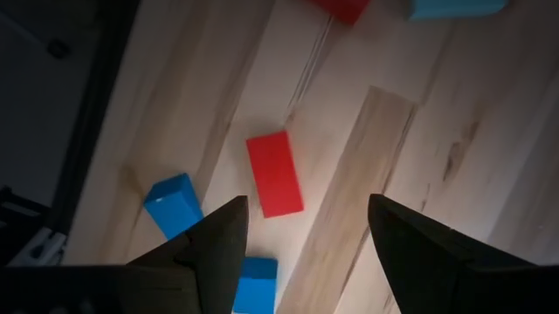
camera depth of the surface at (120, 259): 230 mm
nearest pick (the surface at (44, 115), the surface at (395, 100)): The surface at (395, 100)
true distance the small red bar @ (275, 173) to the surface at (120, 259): 149 mm
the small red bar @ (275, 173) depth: 207 mm
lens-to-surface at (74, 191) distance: 227 mm
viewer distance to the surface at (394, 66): 209 mm
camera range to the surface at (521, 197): 218 mm
